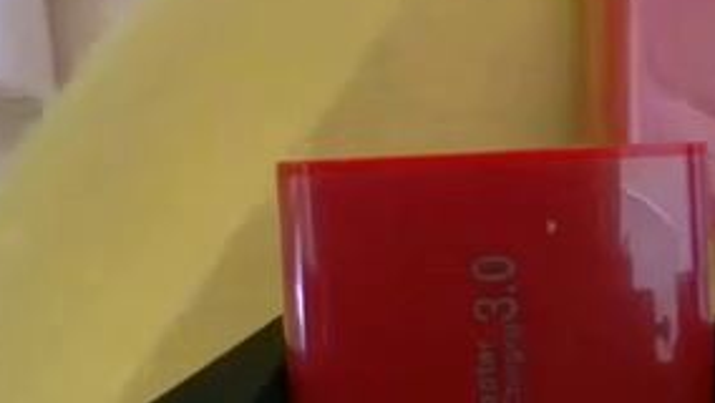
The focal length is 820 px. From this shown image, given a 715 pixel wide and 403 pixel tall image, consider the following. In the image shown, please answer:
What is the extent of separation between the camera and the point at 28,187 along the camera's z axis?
0.480ft

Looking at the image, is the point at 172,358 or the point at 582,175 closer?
the point at 582,175

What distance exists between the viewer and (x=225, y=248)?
0.469 ft

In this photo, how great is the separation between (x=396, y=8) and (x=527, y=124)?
0.101 ft

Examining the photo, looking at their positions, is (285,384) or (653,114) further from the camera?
(653,114)

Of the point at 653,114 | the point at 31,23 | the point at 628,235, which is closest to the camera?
the point at 628,235

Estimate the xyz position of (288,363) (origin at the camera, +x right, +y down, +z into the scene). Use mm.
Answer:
(-7, 17, 88)

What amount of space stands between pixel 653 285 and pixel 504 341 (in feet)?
0.054

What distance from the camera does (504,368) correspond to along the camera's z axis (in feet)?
0.273

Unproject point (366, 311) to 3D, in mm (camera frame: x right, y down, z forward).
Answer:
(1, 11, 85)

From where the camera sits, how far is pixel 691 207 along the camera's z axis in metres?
0.082

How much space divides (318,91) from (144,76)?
30 mm

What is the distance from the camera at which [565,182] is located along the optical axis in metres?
0.083

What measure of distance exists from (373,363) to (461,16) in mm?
78

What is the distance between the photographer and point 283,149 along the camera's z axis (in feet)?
0.471

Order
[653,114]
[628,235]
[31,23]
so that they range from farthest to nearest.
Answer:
[31,23]
[653,114]
[628,235]

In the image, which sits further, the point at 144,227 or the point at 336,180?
the point at 144,227

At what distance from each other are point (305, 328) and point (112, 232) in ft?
0.229

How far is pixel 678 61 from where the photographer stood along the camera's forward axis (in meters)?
0.109

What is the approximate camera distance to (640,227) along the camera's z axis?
0.082 m

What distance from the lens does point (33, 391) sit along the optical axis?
14.4 centimetres

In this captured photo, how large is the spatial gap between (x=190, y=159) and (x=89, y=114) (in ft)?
0.064

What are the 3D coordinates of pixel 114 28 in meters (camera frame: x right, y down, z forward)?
(-0.042, -0.030, 0.147)
